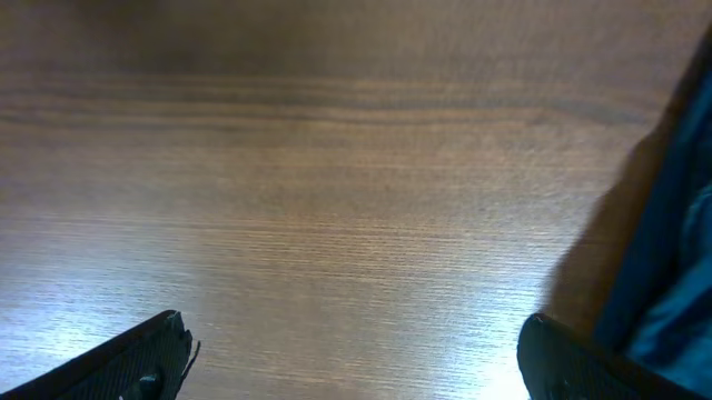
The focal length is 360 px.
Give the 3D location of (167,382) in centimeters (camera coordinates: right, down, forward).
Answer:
(-4.5, 4.4, 8.6)

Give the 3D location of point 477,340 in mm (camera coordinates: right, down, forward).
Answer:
(83, 94, 237)

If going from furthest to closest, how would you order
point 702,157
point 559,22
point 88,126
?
1. point 88,126
2. point 559,22
3. point 702,157

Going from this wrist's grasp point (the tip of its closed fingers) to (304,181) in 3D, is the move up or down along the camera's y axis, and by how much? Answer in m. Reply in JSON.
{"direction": "up", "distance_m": 0.046}

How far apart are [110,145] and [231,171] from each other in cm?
9.3

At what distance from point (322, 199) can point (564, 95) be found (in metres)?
0.165

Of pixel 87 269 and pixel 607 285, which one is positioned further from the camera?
pixel 87 269

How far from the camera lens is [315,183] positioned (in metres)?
0.242

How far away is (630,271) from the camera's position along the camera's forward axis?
0.208 m

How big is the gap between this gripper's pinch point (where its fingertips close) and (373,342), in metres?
0.164

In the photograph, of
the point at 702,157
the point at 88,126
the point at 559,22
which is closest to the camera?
the point at 702,157

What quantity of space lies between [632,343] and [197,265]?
267 millimetres

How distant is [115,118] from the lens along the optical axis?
0.836 ft

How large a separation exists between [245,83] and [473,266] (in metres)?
0.193

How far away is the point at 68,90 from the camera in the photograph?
0.845 ft

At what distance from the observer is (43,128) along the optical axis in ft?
0.860

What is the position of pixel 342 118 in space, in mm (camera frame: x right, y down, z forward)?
(-7, -53, 236)

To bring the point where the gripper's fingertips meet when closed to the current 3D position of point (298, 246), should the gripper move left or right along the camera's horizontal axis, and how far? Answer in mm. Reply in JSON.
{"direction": "left", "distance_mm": 37}

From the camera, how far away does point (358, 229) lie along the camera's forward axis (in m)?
0.241

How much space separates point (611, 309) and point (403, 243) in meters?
0.128

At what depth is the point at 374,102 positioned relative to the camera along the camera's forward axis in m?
0.233

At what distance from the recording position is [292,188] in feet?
0.800

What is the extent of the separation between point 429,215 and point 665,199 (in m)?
0.131

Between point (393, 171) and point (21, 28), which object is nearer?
point (393, 171)

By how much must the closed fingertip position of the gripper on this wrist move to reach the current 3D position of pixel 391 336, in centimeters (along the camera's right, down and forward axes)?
(2.6, 5.8, 14.9)

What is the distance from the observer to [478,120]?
0.227 meters
